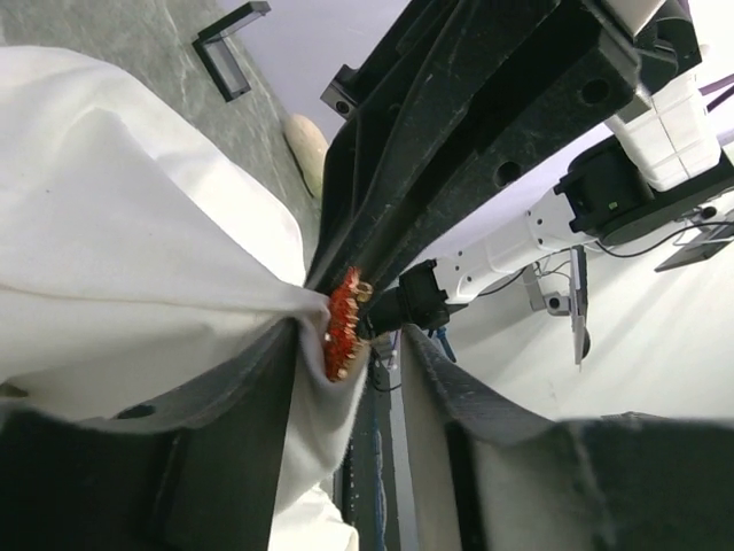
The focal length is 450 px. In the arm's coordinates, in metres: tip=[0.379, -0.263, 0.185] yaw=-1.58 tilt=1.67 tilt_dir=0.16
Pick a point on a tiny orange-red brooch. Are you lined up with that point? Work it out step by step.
Tiny orange-red brooch: pixel (342, 343)
Where the gripper would land if lowered straight down: (30, 454)
Error right in the image ~ -0.007 m (measured in the arm's xy plane; from this camera angle, the point appears right of the landing spot)
Error up in the image ~ -0.012 m (measured in the arm's xy plane; from this camera angle, the point appears above the landing spot)
Image right, in the arm's axes = (cos(yaw), sin(yaw)) = (cos(-1.58), sin(-1.58)) = (-0.009, -1.000)
Image up, in the arm's axes = (-sin(yaw), cos(yaw)) = (1.000, -0.009)
Move = error right * image right + error up * image up = -0.007 * (-0.009, -1.000) + (-0.012) * (1.000, -0.009) = (-0.012, 0.007) m
New position = tip + move = (0.379, -0.263) + (-0.012, 0.007) = (0.367, -0.256) m
Length of the move = sqrt((-0.012)**2 + 0.007**2) = 0.014 m
Lined up (within 0.02 m)? 0.014 < 0.02, so yes
